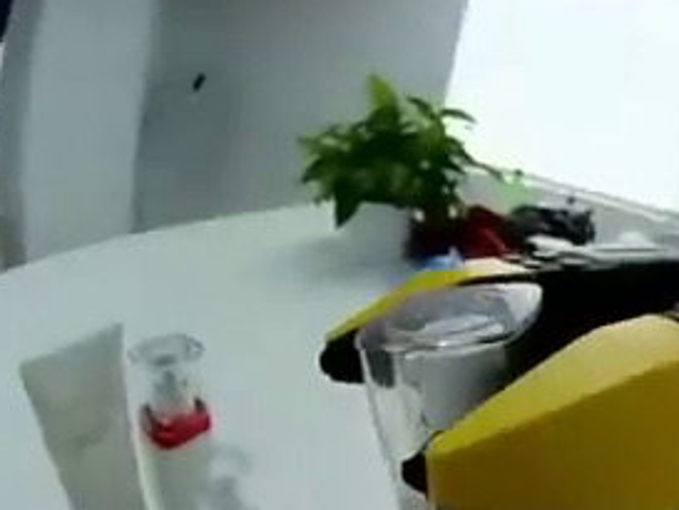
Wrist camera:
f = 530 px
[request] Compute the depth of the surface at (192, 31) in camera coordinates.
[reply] 319 cm
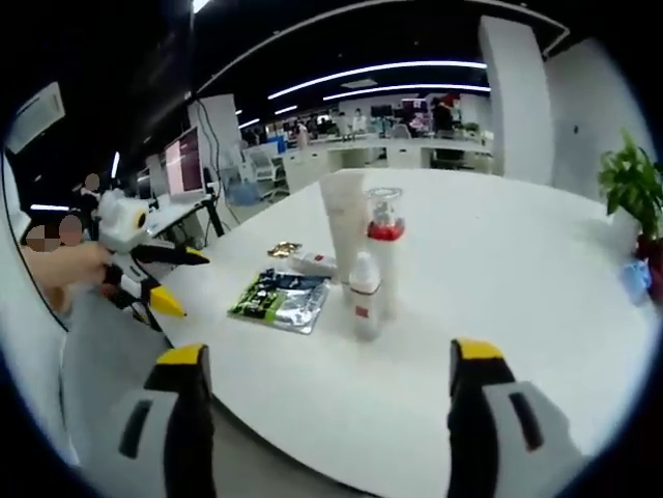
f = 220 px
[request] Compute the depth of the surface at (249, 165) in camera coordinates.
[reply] 343 cm
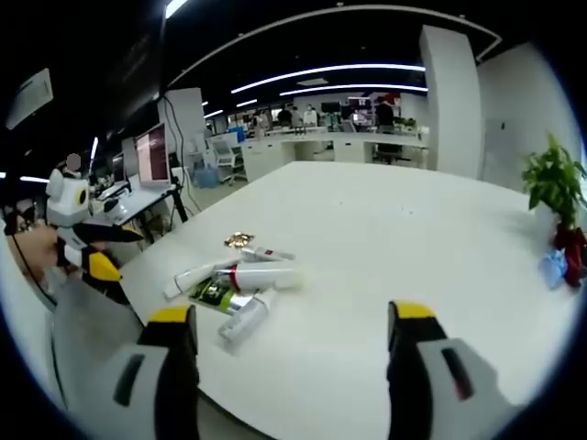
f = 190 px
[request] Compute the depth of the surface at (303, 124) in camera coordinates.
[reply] 480 cm
